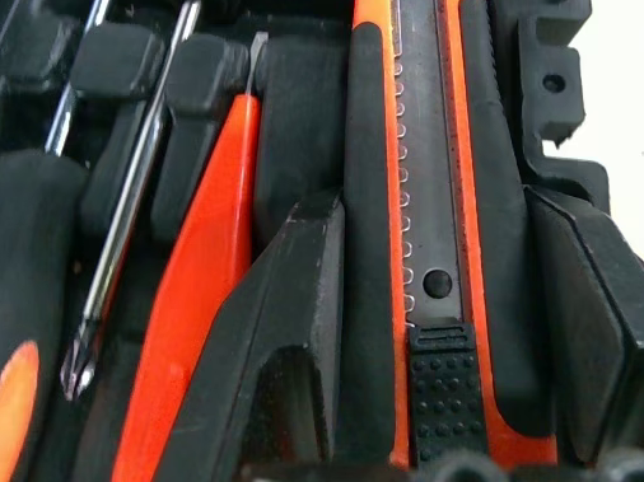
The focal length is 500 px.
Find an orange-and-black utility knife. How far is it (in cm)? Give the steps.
Pixel: (421, 252)
Endpoints: (345, 204), (519, 182)
Apparent span = √((519 - 345)² + (204 - 182)²) = 175 px
Physical span ≈ 3.1 cm
Depth = focal length × physical span / apparent span = 500 × 3.1 / 175 = 8.9 cm
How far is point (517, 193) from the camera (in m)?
0.087
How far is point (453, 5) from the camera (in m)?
0.101
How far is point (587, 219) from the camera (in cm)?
7.6
